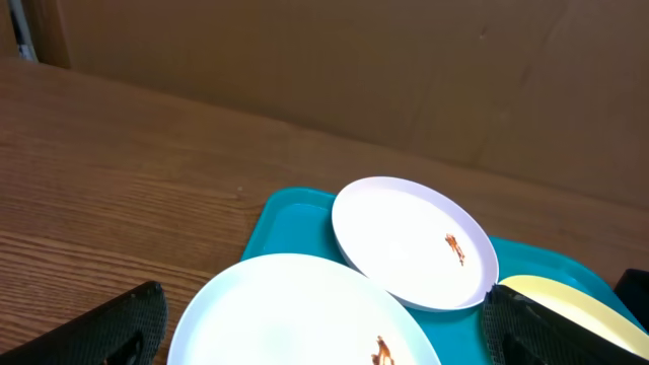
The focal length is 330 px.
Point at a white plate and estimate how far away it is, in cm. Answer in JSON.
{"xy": [289, 309], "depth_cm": 26.0}
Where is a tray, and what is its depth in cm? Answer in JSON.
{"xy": [294, 229], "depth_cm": 35.3}
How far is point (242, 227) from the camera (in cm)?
34.2
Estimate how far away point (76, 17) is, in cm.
53.4
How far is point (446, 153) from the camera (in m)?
0.622
